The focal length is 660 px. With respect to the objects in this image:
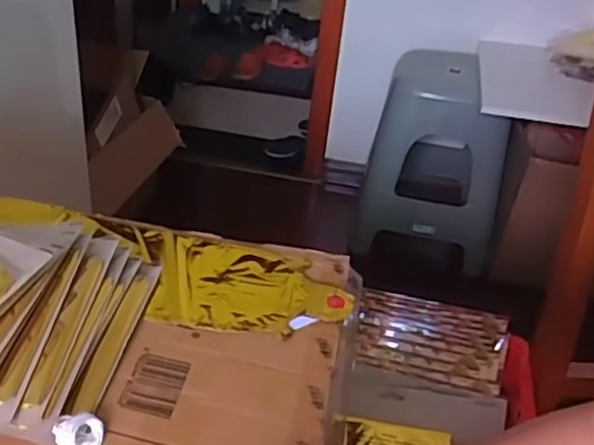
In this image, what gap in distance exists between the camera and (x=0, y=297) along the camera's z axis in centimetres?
44.1

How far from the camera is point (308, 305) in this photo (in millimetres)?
571

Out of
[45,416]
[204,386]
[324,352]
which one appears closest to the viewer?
[45,416]

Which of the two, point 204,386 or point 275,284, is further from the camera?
point 275,284

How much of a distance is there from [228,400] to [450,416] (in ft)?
1.726

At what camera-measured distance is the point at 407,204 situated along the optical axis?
2.115m

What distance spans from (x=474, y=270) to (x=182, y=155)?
1071mm

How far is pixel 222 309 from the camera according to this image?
1.795ft

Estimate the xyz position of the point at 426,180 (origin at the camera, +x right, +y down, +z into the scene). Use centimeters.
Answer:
(44.7, -14.7, 243.3)

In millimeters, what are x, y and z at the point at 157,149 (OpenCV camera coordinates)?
(-446, -233, 2048)

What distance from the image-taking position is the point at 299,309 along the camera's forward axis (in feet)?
1.854

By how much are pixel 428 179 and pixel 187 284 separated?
1961mm

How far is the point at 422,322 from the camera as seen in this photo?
3.236ft

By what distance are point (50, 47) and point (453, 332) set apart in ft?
3.190

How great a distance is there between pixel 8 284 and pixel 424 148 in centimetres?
203.6

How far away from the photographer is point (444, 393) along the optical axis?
3.083 ft

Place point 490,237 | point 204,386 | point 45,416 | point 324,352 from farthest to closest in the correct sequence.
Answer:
point 490,237
point 324,352
point 204,386
point 45,416

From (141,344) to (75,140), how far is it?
1.154 meters

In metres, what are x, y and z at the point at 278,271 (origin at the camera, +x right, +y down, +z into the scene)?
(-0.019, 0.045, 0.608)

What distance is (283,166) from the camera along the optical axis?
2.643m

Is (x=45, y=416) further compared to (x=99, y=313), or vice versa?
(x=99, y=313)

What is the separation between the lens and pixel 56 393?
42.6 centimetres
